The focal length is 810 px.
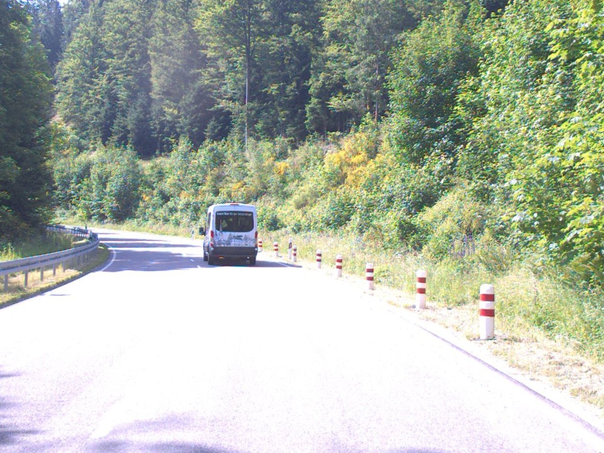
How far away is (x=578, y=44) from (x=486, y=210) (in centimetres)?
1223

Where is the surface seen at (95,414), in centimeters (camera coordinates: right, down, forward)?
(-174, 150, 679)

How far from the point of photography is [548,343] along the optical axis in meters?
10.6

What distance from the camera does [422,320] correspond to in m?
14.0

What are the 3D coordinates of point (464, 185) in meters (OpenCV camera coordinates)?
(6.26, -1.51, 30.88)

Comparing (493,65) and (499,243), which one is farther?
(493,65)

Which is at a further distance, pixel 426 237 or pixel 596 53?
pixel 426 237

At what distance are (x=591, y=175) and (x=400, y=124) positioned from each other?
29.6 metres

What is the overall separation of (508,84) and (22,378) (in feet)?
74.8

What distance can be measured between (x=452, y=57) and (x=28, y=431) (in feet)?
122

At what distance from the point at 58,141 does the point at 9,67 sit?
19757mm

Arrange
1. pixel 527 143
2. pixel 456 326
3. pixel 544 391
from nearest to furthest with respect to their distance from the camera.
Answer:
pixel 544 391, pixel 456 326, pixel 527 143

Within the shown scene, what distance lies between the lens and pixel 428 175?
3432 centimetres

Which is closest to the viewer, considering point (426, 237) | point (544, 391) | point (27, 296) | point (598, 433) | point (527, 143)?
point (598, 433)

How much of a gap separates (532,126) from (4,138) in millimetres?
34462

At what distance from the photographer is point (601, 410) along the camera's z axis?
6.93 meters

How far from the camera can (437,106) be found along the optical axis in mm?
39964

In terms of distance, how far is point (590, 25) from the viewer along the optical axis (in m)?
11.5

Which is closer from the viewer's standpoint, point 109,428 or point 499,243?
point 109,428

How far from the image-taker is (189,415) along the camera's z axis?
22.1ft

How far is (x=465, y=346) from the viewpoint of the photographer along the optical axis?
35.5 ft

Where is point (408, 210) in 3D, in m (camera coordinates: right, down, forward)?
(4.51, -0.64, 34.06)

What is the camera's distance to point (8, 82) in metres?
40.9
